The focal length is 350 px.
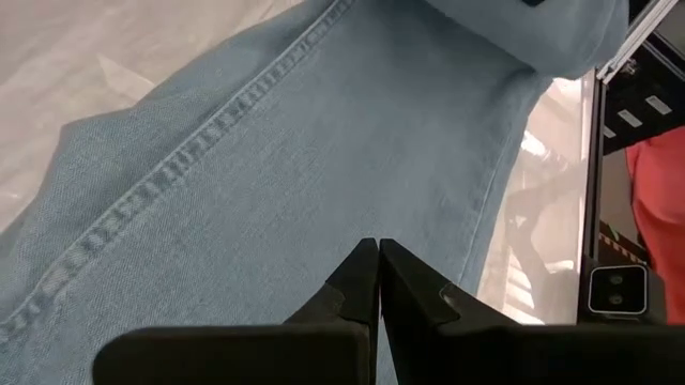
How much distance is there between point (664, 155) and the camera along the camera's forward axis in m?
2.074

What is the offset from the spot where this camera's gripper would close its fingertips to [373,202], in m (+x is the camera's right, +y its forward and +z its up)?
(0.010, 0.148, 0.014)

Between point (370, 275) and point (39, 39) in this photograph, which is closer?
point (370, 275)

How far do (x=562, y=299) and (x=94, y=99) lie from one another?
1.289 ft

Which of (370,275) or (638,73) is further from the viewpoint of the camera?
(638,73)

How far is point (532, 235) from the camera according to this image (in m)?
0.323

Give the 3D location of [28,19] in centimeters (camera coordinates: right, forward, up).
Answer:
(-18.5, 20.1, 10.3)

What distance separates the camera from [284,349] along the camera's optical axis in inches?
1.38

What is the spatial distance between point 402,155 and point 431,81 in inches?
3.35

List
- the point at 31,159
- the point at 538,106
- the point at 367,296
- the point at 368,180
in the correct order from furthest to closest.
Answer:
the point at 538,106, the point at 368,180, the point at 31,159, the point at 367,296

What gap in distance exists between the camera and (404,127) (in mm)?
289

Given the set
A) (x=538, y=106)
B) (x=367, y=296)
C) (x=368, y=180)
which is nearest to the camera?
(x=367, y=296)

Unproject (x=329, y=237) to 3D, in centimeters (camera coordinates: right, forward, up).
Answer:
(-1.1, 23.2, -2.8)

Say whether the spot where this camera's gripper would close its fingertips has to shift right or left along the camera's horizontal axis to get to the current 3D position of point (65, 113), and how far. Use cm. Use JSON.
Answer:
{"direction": "left", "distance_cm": 16.8}

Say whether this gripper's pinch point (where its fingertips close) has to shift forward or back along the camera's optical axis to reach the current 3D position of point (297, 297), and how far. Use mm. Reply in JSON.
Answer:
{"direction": "forward", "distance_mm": 101}

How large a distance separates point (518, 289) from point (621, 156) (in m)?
2.457

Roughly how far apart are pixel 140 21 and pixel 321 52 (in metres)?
0.126

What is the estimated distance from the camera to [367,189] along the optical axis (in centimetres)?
25.8

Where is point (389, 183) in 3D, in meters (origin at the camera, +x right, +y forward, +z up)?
(0.034, 0.269, 0.009)

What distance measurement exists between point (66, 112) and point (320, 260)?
0.557 ft

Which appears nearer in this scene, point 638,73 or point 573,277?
point 573,277

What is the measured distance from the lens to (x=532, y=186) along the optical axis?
0.348 m

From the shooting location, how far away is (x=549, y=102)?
41.5 cm

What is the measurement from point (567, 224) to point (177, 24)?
0.394 metres

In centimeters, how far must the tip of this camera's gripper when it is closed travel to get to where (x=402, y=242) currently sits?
15.1

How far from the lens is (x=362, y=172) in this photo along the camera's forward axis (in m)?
0.261

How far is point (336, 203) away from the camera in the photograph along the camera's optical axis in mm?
244
